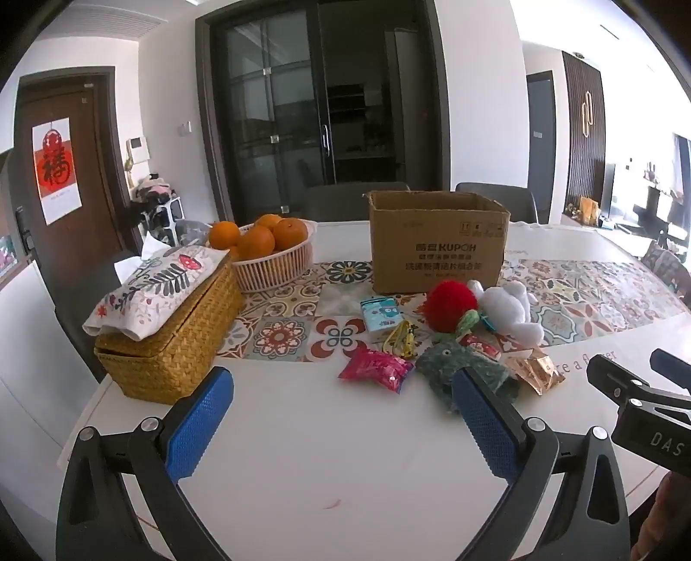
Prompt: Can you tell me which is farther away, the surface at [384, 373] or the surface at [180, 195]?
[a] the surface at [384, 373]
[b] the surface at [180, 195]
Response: [b]

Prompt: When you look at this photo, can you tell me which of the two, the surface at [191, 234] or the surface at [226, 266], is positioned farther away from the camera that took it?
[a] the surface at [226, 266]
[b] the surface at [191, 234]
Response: [b]

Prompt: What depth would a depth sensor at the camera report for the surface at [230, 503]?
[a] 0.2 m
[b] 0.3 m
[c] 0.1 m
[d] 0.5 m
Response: [a]

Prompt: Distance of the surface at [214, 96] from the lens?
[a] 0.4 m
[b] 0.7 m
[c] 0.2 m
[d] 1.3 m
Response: [d]

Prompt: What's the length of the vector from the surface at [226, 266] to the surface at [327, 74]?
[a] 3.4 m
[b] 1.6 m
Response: [b]

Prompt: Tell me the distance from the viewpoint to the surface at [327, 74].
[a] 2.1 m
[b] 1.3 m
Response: [b]

